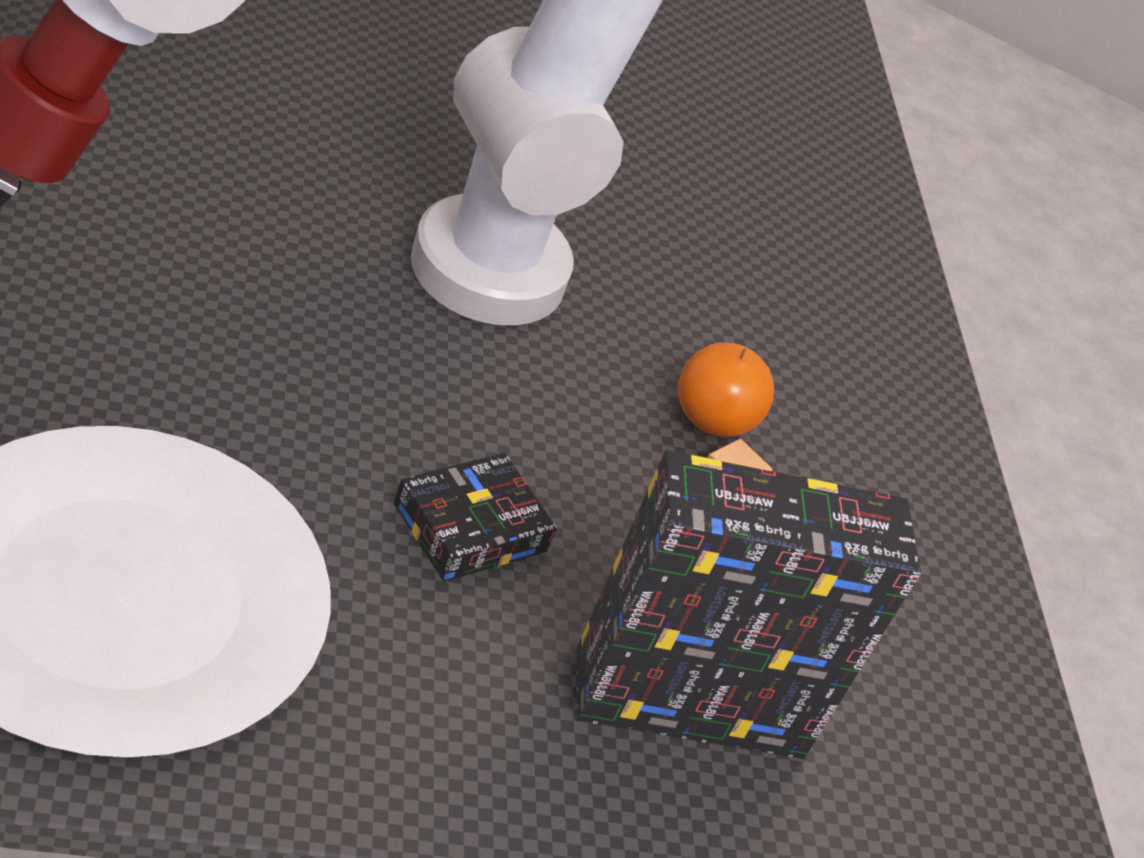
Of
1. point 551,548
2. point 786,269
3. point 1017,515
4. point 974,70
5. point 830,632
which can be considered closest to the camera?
point 830,632

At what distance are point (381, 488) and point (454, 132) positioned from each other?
438 mm

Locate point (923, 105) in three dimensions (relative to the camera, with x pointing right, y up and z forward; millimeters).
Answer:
(672, 619, 3530)

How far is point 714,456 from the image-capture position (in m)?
1.36

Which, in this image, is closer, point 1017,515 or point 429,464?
point 429,464

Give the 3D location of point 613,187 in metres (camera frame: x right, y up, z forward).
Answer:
(0.036, 0.212, 1.621)

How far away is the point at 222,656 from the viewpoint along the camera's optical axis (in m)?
1.15

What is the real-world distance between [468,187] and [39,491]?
0.41m

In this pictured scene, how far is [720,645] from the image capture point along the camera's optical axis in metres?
1.15

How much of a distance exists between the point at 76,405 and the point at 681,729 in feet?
1.54

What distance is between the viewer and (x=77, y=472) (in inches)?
47.89

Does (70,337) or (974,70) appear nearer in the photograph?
(70,337)

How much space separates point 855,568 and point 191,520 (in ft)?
1.44

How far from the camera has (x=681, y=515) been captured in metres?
1.07

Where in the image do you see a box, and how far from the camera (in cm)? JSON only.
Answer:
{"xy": [474, 516], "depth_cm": 126.3}

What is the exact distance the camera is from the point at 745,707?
118.9 cm

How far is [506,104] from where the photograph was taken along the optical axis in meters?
1.34

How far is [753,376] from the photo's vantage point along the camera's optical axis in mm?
1390
